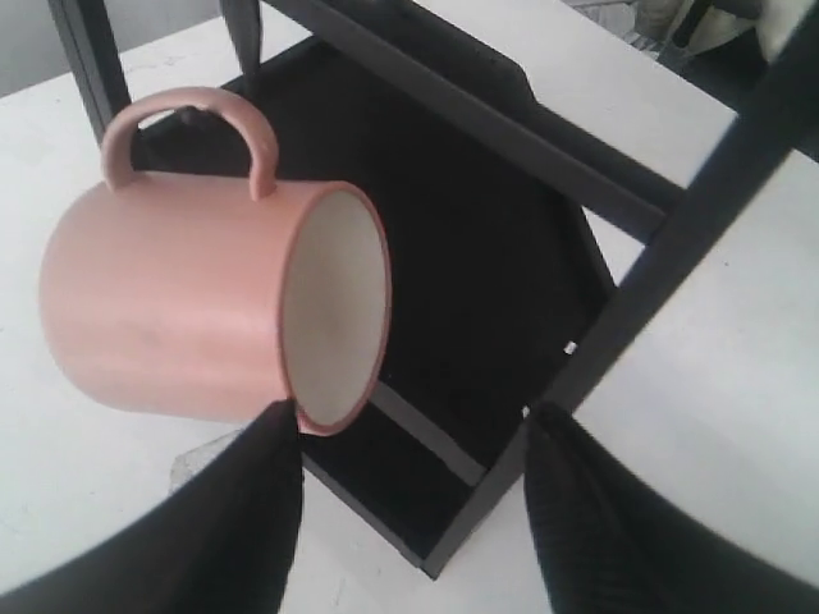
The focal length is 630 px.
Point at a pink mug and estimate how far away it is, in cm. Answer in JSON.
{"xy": [202, 297], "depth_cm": 18.3}
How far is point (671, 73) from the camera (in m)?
0.775
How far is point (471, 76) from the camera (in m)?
0.140
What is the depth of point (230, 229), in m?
0.188
